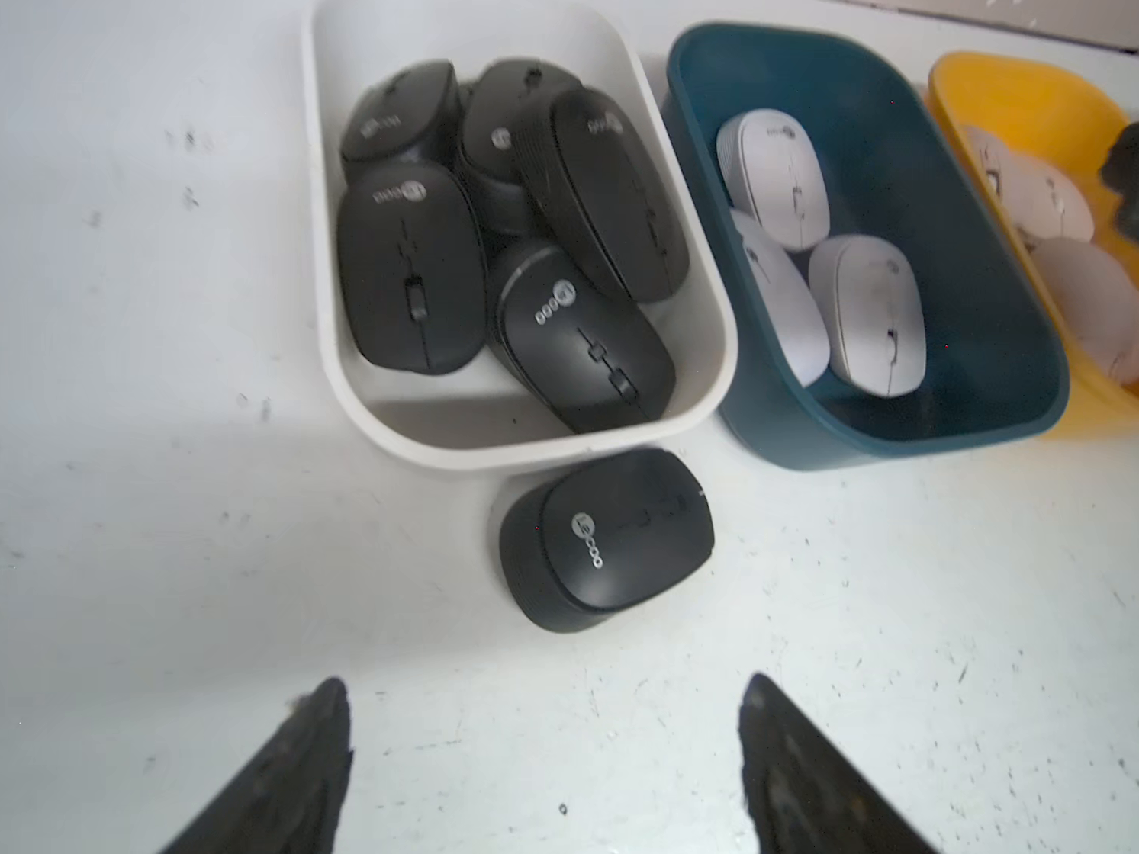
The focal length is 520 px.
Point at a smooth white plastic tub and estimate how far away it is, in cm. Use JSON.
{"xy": [471, 9], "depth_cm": 27.9}
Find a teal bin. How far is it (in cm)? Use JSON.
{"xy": [990, 393], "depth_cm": 26.6}
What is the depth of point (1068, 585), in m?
0.281
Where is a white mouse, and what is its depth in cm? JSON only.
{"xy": [863, 282], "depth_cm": 28.9}
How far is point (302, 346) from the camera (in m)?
0.243
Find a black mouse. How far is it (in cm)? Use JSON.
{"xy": [609, 534], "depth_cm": 20.6}
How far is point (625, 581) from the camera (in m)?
0.203
